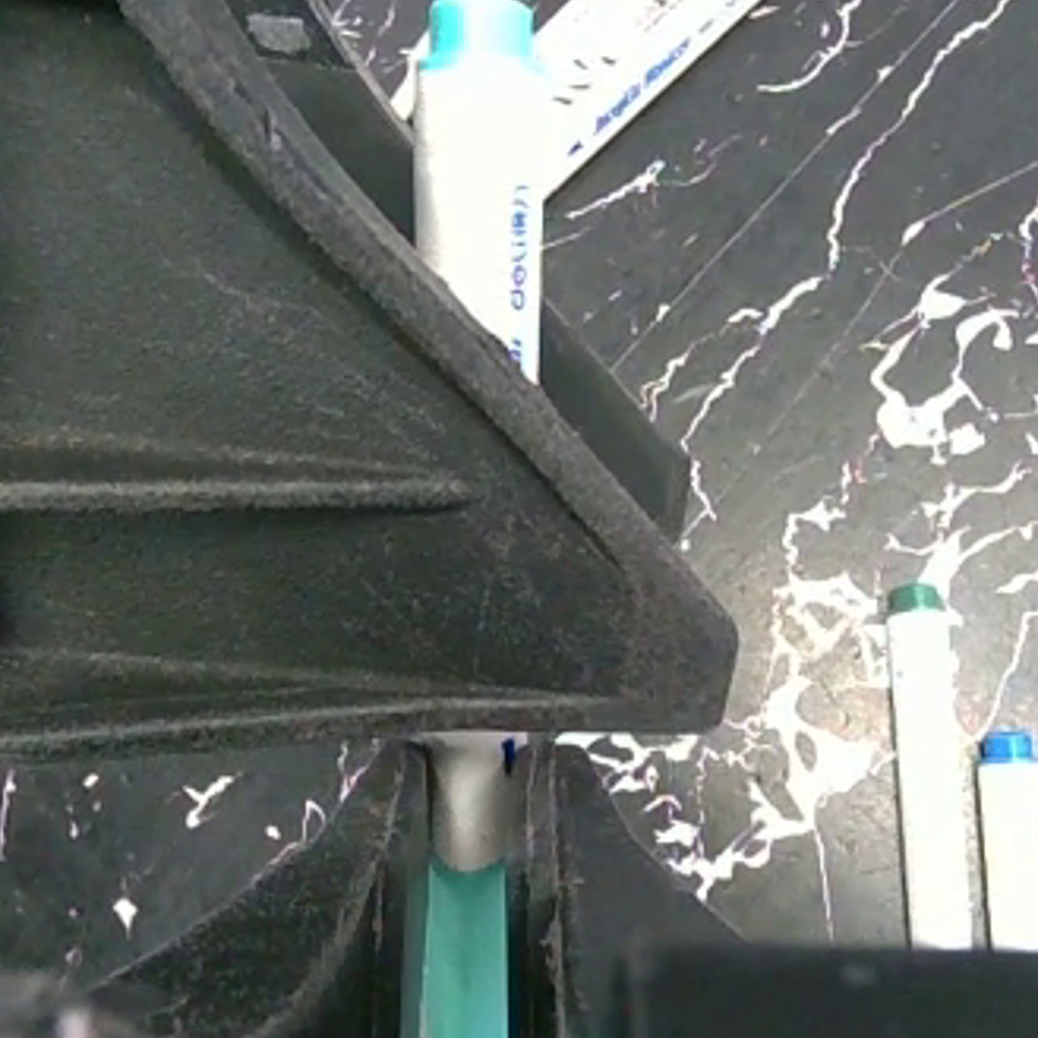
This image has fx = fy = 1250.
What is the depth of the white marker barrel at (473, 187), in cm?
11.9
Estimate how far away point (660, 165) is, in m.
0.312
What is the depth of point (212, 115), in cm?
9.1
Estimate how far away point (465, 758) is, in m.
0.139
